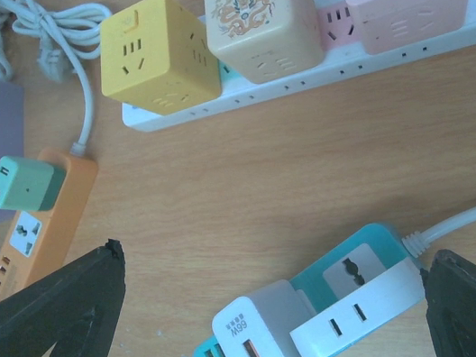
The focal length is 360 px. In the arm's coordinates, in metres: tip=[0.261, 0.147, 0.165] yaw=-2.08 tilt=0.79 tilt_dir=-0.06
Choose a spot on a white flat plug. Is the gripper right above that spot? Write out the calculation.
White flat plug: at (361, 321)
Spot straight below the gripper: (362, 248)
Offset right in the image ≈ 0.008 m
Offset up in the image ≈ -0.027 m
Image right, in the arm's axes = (cos(yaw), sin(yaw)) = (cos(-2.08), sin(-2.08)) = (-0.487, -0.873)
Image up, in the arm's axes = (-sin(yaw), cos(yaw)) = (0.873, -0.487)
Move = offset right * image right + offset up * image up = 0.008 * (-0.487, -0.873) + (-0.027) * (0.873, -0.487) = (-0.027, 0.006) m
Goal = tip + move = (0.261, 0.147) + (-0.027, 0.006) = (0.234, 0.153) m
Distance to move = sqrt((-0.027)^2 + 0.006^2) = 0.028 m
Lined up (within 0.02 m)? 0.028 >= 0.02, so no
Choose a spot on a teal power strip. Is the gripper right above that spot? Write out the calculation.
Teal power strip: at (370, 258)
Spot straight below the gripper: (362, 248)
Offset right in the image ≈ 0.004 m
Offset up in the image ≈ -0.006 m
Image right, in the arm's axes = (cos(yaw), sin(yaw)) = (cos(-2.08), sin(-2.08)) = (-0.487, -0.873)
Image up, in the arm's axes = (-sin(yaw), cos(yaw)) = (0.873, -0.487)
Move = offset right * image right + offset up * image up = 0.004 * (-0.487, -0.873) + (-0.006) * (0.873, -0.487) = (-0.007, -0.001) m
Goal = tip + move = (0.261, 0.147) + (-0.007, -0.001) = (0.254, 0.146) m
Distance to move = sqrt((-0.007)^2 + (-0.001)^2) = 0.007 m
Lined up (within 0.02 m)? 0.007 < 0.02, so yes
